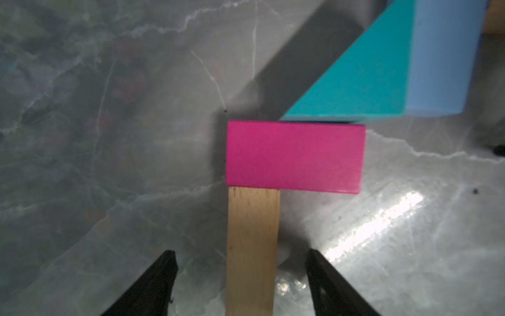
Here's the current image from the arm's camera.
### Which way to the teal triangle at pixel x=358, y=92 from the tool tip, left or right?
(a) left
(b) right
(b)

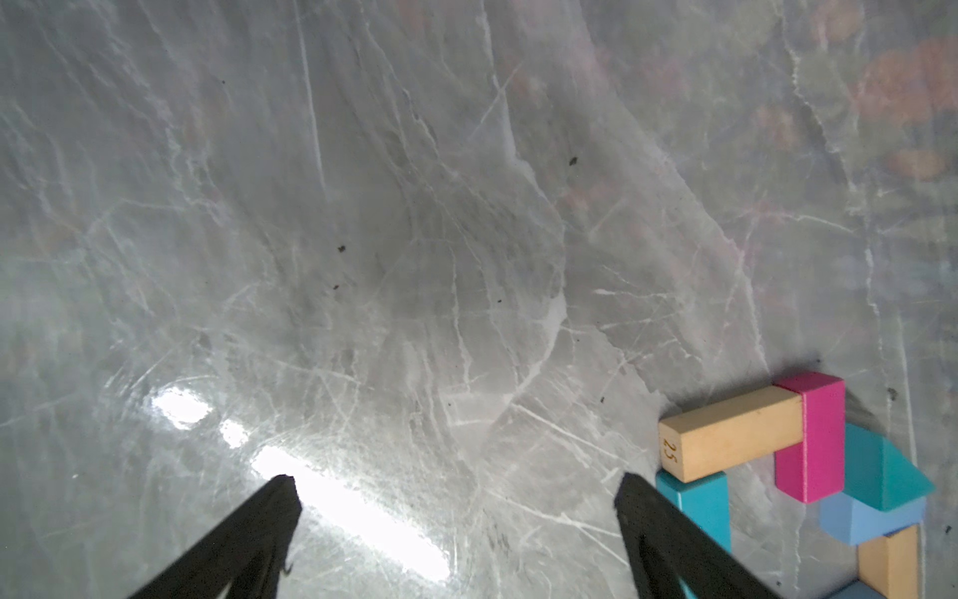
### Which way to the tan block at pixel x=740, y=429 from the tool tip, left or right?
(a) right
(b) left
(a)

